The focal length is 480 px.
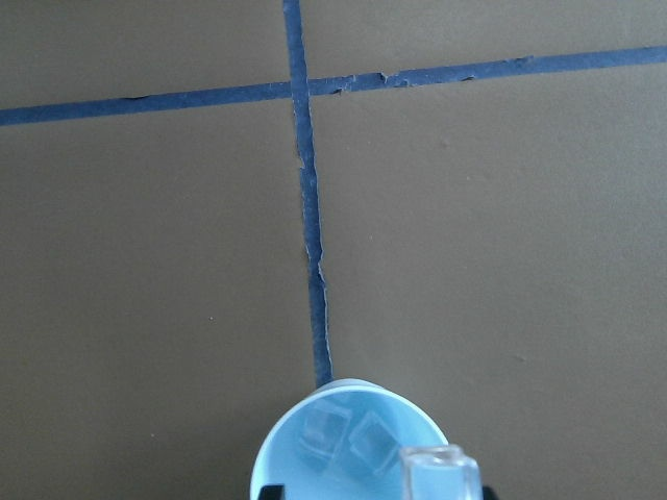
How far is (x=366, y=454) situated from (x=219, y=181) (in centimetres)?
16.8

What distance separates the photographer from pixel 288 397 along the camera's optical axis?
262 mm

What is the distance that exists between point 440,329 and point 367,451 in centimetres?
7.5

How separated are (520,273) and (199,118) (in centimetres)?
20.3

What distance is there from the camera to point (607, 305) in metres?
0.265

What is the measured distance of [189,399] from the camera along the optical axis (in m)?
0.263

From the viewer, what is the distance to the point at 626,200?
0.271 m

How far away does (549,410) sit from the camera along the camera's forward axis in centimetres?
26.0

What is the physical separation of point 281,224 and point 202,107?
3.27 inches

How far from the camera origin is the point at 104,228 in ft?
0.897

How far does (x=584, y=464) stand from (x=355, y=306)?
14.8 cm

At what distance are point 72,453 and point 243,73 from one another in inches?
9.16

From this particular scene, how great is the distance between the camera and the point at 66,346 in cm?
26.7

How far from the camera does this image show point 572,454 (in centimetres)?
25.7

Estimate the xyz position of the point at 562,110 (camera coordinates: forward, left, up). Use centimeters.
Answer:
(27.7, -13.1, 7.9)

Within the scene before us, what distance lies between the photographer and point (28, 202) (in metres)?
0.275

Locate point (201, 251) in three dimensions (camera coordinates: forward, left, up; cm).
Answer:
(27.1, 7.5, -0.2)

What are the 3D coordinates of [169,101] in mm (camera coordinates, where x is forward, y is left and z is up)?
(280, 96, 86)
